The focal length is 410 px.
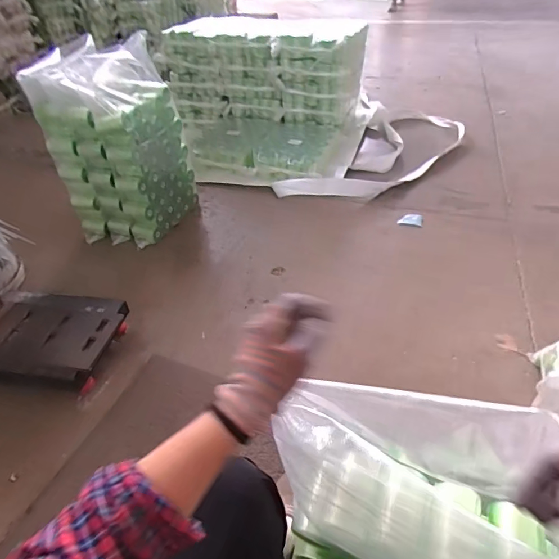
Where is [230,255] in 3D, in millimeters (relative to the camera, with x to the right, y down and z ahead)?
(-198, -99, 1660)

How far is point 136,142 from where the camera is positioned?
1.467m

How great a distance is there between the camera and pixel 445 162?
7.127 ft

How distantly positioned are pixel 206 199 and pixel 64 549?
5.968ft

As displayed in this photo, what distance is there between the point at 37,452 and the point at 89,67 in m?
1.134

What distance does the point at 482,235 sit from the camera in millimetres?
1688

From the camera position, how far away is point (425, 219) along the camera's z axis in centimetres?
176.8

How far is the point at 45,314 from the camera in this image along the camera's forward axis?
1276 millimetres

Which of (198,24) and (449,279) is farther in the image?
(198,24)

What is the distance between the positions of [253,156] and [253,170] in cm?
7.1

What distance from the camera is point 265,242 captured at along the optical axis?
1.691m

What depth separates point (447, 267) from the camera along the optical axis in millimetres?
1618

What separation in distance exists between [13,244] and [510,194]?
2140 millimetres

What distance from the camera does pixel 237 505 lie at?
1.542ft

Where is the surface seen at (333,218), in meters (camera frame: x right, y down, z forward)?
(0.237, -0.266, 1.784)

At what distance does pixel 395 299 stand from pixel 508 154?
4.366ft

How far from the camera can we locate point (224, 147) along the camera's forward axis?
2.185 metres

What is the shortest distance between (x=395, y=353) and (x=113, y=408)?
81.7cm

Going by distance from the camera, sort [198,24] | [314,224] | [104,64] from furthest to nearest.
[198,24]
[314,224]
[104,64]

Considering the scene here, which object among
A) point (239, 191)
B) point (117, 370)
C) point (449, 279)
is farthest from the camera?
point (239, 191)

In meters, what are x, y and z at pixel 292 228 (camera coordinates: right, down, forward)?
(0.054, -0.220, 1.749)

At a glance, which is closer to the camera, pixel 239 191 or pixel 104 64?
pixel 104 64

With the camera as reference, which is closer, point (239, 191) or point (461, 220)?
point (461, 220)
